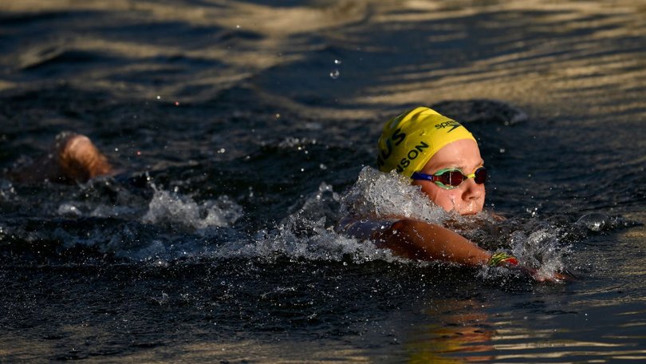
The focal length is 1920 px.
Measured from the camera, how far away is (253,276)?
10.8 meters

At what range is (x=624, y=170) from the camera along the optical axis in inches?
588

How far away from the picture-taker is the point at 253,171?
16.3 metres

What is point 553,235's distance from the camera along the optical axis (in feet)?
37.1

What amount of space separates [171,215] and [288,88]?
859cm

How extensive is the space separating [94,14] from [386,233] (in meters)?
21.3

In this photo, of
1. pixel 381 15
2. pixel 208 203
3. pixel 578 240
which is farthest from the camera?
pixel 381 15

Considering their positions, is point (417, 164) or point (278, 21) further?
point (278, 21)

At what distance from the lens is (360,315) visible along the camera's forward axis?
922 centimetres

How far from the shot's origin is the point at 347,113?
20281 millimetres

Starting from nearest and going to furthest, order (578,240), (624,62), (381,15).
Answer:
(578,240)
(624,62)
(381,15)

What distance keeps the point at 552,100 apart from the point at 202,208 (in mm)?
6386

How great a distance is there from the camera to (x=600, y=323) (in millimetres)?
8484

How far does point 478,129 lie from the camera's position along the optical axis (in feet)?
58.3

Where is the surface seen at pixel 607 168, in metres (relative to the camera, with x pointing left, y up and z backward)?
(-2.25, 0.10, -15.21)

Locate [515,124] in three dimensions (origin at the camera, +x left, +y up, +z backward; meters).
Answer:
(-1.82, 0.54, -18.14)

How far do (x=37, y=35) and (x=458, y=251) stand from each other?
19.7 metres

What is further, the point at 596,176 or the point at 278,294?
the point at 596,176

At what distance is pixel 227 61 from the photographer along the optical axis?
25484 millimetres

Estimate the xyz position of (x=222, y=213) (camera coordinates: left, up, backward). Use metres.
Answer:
(0.74, -0.23, -14.16)

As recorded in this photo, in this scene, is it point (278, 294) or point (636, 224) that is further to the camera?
point (636, 224)

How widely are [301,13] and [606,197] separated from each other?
694 inches

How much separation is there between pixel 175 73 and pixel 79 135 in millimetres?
8391
